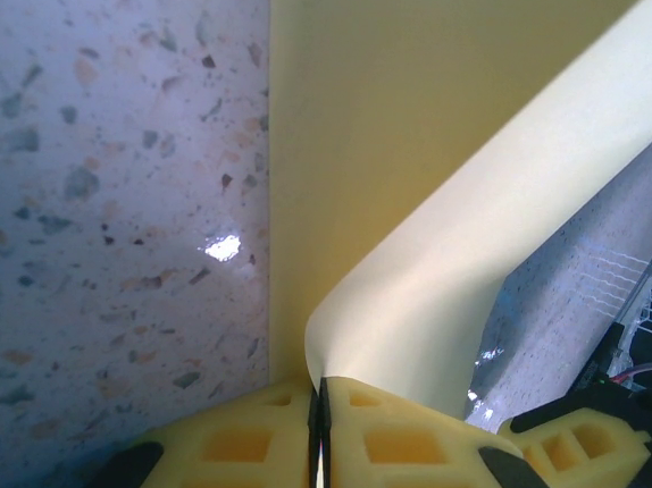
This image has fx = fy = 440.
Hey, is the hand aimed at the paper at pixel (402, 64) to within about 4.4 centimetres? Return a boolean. False
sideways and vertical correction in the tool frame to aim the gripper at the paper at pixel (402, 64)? Shift 1.3 centimetres to the right and 6.5 centimetres up.
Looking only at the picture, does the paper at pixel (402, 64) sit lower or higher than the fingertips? The paper at pixel (402, 64) is higher in the picture.
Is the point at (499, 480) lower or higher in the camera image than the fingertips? In the camera image, the point at (499, 480) appears lower than the fingertips.
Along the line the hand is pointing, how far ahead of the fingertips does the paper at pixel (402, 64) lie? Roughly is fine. Approximately 1 centimetre.
